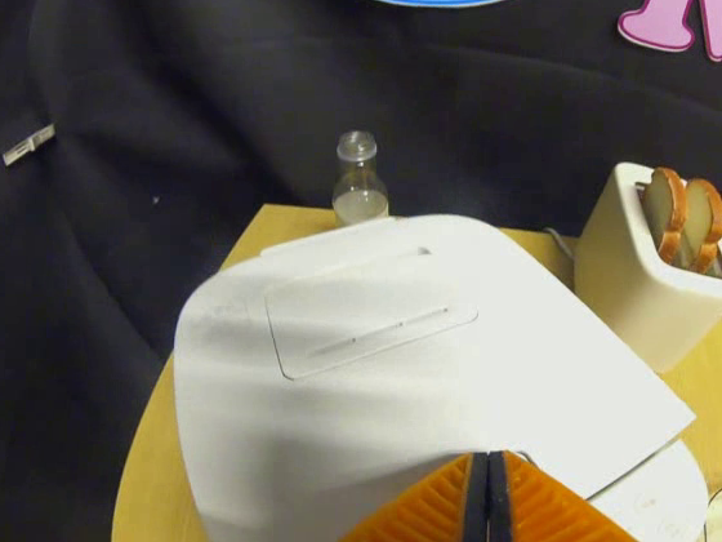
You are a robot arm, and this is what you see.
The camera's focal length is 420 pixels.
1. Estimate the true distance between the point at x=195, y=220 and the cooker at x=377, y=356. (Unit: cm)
63.8 centimetres
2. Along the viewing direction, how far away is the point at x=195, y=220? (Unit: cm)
72.3 centimetres
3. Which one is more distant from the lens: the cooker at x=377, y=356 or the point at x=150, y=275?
The point at x=150, y=275
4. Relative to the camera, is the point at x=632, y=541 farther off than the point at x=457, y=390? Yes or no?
No
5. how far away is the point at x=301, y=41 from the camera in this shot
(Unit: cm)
46.4 centimetres
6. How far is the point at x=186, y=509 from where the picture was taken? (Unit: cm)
31.0 centimetres
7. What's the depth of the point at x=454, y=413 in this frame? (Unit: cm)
16.5 centimetres
